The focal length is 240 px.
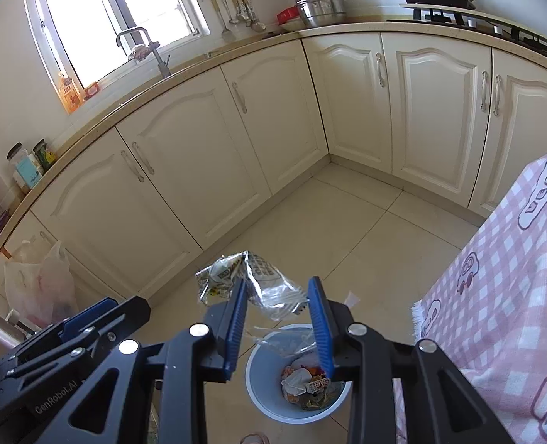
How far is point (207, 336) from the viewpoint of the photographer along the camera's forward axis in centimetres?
7.5

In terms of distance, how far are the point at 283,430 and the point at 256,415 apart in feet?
0.351

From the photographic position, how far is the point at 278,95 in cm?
94.9

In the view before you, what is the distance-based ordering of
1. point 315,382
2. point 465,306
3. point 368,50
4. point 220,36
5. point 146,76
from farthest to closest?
point 220,36
point 146,76
point 368,50
point 315,382
point 465,306

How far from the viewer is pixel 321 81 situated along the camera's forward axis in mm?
987

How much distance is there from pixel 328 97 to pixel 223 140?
1.856 ft

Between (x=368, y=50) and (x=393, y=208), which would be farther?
(x=393, y=208)

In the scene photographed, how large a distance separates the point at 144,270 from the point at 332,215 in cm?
88.9

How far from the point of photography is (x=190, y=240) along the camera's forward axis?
3.272ft

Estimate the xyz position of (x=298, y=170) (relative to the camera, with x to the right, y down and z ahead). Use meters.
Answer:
(0.130, -0.270, 1.233)

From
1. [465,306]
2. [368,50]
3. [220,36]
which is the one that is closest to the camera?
[465,306]

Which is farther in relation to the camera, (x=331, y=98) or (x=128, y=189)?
(x=331, y=98)

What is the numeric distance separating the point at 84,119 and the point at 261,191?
1.072 meters

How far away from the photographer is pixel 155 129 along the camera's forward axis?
702 millimetres

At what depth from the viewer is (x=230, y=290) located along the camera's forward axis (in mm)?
139

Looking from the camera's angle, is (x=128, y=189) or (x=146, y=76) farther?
(x=146, y=76)

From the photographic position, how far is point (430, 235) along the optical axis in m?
0.848

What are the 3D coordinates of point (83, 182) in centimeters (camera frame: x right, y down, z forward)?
(-63.9, -13.6, 60.7)

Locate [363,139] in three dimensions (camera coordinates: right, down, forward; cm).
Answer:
(43.7, -40.4, 105.0)

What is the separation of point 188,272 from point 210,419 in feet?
2.224

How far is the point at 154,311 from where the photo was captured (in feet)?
3.297

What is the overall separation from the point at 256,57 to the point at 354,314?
1.049 m

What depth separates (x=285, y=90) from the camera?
954mm
